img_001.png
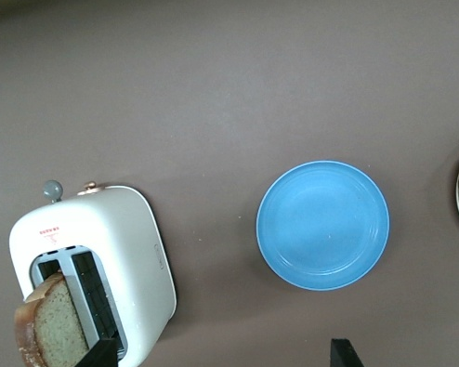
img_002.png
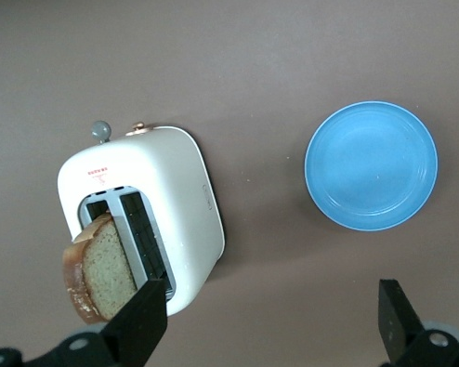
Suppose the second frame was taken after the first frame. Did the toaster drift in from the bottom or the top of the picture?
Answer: the bottom
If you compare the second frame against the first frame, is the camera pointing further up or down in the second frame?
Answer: down
